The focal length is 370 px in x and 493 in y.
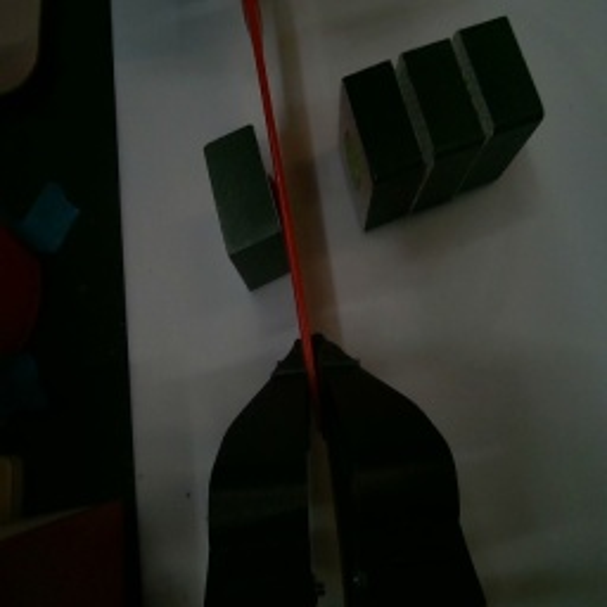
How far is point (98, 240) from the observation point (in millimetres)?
160

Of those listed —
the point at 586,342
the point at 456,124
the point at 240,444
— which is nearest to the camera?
the point at 240,444

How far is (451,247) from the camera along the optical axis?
15.1cm

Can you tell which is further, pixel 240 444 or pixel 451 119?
pixel 451 119

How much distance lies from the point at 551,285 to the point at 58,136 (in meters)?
0.223

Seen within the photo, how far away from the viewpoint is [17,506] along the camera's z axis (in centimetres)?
14.3

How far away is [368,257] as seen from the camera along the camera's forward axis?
153 millimetres

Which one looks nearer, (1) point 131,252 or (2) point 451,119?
(2) point 451,119

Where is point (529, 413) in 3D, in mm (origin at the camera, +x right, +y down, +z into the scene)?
(87, 30, 140)

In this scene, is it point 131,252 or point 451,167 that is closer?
point 451,167

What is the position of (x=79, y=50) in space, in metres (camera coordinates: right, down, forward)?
(-0.109, -0.094, 0.176)

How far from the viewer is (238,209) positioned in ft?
0.416

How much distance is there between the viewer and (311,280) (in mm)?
153

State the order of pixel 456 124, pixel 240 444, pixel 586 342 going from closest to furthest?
pixel 240 444 < pixel 456 124 < pixel 586 342

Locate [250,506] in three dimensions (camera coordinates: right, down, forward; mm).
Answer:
(-10, 29, 71)

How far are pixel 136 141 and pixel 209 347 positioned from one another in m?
0.081

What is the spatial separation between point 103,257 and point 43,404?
52mm

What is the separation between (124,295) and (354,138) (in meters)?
0.107

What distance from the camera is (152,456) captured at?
0.146 meters

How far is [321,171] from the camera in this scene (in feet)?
0.524

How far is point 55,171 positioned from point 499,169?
0.632ft

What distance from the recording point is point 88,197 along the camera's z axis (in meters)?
0.164
